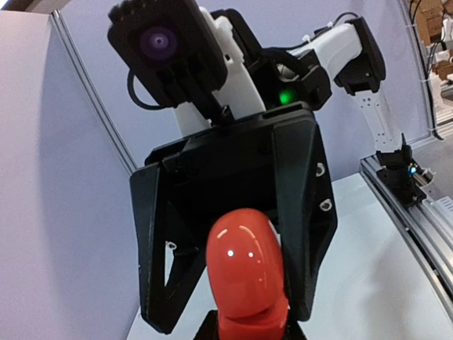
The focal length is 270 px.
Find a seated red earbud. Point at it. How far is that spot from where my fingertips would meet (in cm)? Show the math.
Where the fingertips would meet: at (249, 321), depth ≈ 9.3 cm
Seated red earbud: at (244, 253), depth ≈ 7.4 cm
Ahead = object depth − fingertip depth = 7.4 − 9.3 = -1.9 cm
Right of the fingertips ≈ -0.1 cm
Down from the fingertips ≈ -3.3 cm
Distance = √(ahead² + right² + down²) = √((-1.9)² + (-0.1)² + (-3.3)²) = 3.8 cm
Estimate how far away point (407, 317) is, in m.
0.351
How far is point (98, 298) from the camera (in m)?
0.546
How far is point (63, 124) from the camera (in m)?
0.618
